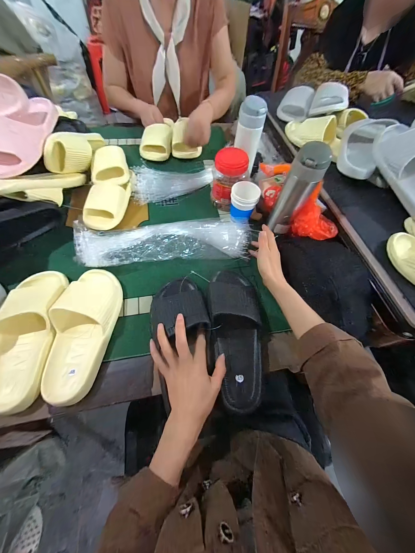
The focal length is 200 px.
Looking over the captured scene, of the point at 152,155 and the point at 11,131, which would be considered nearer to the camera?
the point at 11,131

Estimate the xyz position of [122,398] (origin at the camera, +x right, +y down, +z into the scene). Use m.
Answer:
(-0.150, 0.215, 0.354)

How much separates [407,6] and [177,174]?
104.8 cm

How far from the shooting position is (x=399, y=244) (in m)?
0.409

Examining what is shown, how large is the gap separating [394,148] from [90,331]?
78.3 centimetres

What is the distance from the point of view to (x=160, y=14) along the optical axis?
65.7 cm

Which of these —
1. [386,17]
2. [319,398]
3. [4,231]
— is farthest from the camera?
[386,17]

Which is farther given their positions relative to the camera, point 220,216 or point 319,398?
point 220,216

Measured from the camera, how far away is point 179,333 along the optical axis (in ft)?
1.125

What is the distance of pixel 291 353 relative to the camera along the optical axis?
39.7cm

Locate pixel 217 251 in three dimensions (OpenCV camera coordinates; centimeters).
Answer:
(2.5, -6.3, 50.3)

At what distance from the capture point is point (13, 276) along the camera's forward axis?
463 mm

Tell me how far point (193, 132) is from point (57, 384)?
72.2cm

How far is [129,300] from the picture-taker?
1.449 ft

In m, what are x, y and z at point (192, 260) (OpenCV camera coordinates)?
(-0.036, -0.040, 0.500)

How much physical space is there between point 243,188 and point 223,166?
7.7cm

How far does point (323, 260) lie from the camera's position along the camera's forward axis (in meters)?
0.425

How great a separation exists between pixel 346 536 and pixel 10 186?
73.3 cm

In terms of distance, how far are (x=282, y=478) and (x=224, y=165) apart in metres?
0.617

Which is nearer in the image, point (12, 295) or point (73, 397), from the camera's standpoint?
point (73, 397)

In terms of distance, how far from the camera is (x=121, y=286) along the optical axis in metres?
0.445

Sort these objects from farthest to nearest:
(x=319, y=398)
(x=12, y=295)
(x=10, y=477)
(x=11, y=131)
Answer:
1. (x=10, y=477)
2. (x=11, y=131)
3. (x=12, y=295)
4. (x=319, y=398)

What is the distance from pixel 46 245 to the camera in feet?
1.728
